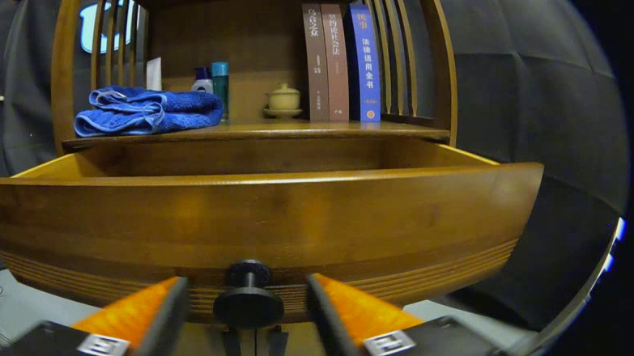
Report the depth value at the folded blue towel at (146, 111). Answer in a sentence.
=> The distance from the camera to the folded blue towel at (146, 111) is 265 mm.
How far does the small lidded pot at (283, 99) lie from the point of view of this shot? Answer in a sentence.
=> The small lidded pot at (283, 99) is at a depth of 514 mm.
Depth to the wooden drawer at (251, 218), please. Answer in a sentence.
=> From where the picture was taken, the wooden drawer at (251, 218) is about 152 mm away.
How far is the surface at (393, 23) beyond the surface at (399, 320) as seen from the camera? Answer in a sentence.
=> Depth-wise, the surface at (393, 23) exceeds the surface at (399, 320) by 313 mm.
